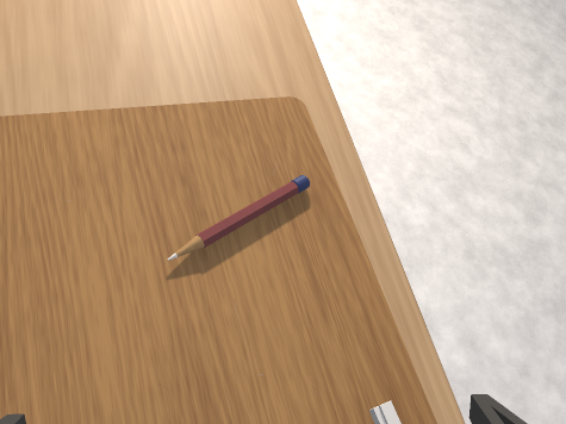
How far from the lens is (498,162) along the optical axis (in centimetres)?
143.5

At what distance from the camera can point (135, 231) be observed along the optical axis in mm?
301

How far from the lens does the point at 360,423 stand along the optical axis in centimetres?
27.0

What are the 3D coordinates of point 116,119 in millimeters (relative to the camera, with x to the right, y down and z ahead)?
(-113, -62, 340)

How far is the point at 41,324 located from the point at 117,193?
8.9 cm

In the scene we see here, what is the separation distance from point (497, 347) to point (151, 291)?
41.11 inches

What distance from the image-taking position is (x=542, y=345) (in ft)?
3.759

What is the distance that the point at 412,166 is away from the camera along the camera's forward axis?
135.1 cm

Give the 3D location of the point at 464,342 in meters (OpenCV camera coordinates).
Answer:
(0.412, 0.297, 1.106)

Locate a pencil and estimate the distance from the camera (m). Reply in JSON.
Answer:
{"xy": [243, 216], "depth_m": 0.312}

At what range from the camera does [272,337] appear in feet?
0.934

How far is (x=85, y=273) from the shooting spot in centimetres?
28.1

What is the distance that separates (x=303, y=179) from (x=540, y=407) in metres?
1.020

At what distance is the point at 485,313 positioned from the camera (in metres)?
1.157
